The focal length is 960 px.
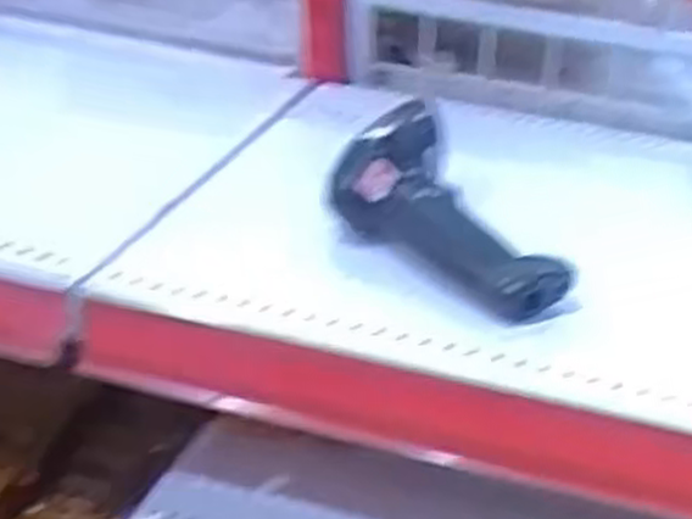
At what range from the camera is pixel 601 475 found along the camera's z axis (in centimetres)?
44.5

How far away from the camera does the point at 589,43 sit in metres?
0.735

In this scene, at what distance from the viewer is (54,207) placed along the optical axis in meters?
0.770

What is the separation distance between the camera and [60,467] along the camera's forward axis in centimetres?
90.0

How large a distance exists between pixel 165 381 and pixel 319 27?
1.395 feet

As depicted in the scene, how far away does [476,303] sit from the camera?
501 mm

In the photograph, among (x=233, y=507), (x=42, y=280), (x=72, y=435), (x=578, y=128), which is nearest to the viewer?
(x=42, y=280)

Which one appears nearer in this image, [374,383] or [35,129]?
[374,383]

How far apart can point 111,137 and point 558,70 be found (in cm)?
35.1

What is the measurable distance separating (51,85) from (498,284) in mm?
445

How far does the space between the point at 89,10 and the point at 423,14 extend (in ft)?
1.099

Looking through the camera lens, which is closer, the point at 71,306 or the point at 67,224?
the point at 71,306

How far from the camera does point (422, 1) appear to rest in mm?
777

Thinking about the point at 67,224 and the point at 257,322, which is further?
the point at 67,224

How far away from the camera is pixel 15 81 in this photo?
0.799 m

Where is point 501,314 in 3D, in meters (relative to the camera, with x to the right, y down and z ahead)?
(0.082, 0.029, 0.498)

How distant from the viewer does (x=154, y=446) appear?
2.983 ft

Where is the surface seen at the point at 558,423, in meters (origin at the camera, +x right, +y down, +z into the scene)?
(0.103, 0.079, 0.450)

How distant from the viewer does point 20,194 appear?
78.0 centimetres

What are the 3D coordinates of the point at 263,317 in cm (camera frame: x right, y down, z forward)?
(-4.1, 3.1, 50.9)

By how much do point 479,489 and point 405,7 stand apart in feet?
1.279

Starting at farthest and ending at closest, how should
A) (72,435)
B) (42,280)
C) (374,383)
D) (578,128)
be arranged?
(72,435), (578,128), (42,280), (374,383)
